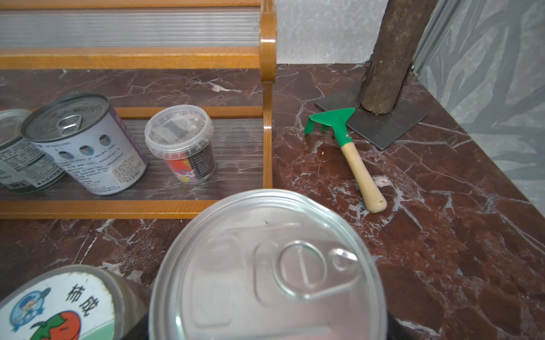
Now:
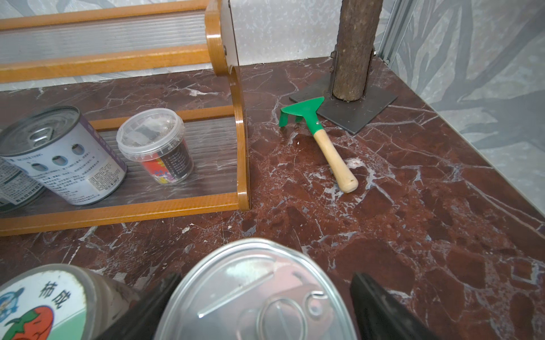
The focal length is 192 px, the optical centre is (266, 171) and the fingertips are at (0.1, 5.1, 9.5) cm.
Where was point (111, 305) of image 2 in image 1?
[136, 313]
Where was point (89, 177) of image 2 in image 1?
[112, 169]
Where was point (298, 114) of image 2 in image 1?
[326, 123]
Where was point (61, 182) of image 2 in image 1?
[84, 172]
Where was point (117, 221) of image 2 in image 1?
[137, 217]
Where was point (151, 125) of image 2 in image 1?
[179, 121]
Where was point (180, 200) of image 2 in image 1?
[201, 202]
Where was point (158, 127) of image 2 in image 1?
[186, 125]
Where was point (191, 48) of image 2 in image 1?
[241, 51]
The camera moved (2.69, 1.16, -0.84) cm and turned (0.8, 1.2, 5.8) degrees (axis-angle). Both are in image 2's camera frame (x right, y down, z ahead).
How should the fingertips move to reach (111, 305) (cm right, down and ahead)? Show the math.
Same point in image 1: (136, 313)
Lens distortion: small
Corrected for the turn = (136, 313) rotated by (-0.8, -1.2, -5.8) degrees = (144, 332)
Parallax in x = 144 - 111 = 33 px
Pixels from centre = 144 - 266 = -122 px
Depth = (focal length × move right - pixels from centre × move ahead) / parallax = (192 × 2.69 - (-122) × (-0.84)) / 33 = (516.48 - 102.48) / 33 = 414 / 33 = 12.5 cm
Right of the camera ≈ -10.1 cm
Down from the camera ≈ 8.2 cm
Offset = (right, down, depth) - fingertips = (-10.1, 8.2, 12.5) - (0.1, 5.1, 9.5) = (-10.2, 3.1, 3.0) cm
Would the fingertips close on that exact spot? no
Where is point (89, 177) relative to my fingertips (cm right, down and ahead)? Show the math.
Same point in image 1: (112, 169)
Lens distortion: small
Corrected for the turn = (112, 169) rotated by (-0.8, -1.2, -5.8) degrees = (106, 188)
Parallax in x = 106 - 89 = 17 px
Pixels from centre = 106 - 266 = -160 px
Depth = (focal length × move right - pixels from centre × move ahead) / parallax = (192 × 2.69 - (-160) × (-0.84)) / 17 = (516.48 - 134.4) / 17 = 382.08 / 17 = 22.5 cm
Right of the camera = (x - centre x) × depth / focal length = (89 - 266) × 22.5 / 192 = -20.7 cm
Down from the camera = (y - centre y) × depth / focal length = (177 - 171) × 22.5 / 192 = 0.7 cm
Offset = (right, down, depth) - fingertips = (-20.7, 0.7, 22.5) - (0.1, 5.1, 9.5) = (-20.8, -4.4, 13.0) cm
Would the fingertips close on that exact spot? no
